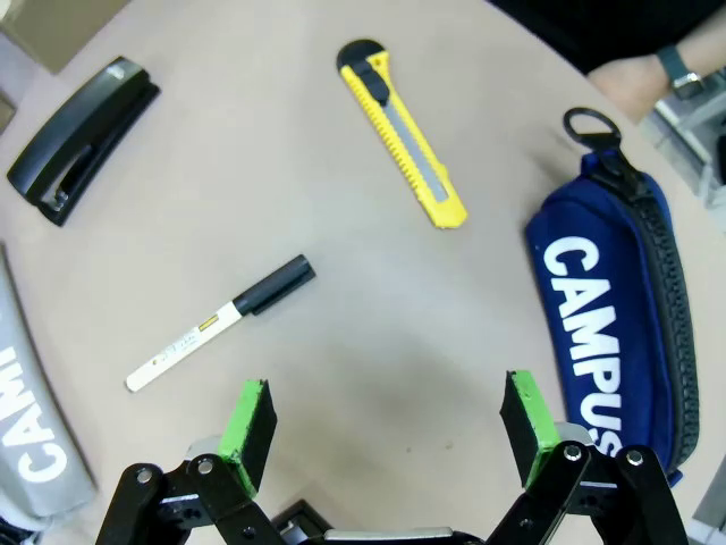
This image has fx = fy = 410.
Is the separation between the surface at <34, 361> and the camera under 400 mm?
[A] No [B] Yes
B
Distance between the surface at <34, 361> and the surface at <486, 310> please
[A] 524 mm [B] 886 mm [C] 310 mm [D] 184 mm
C
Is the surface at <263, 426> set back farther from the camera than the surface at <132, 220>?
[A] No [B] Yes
A
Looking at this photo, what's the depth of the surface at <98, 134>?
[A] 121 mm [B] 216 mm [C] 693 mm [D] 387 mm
B
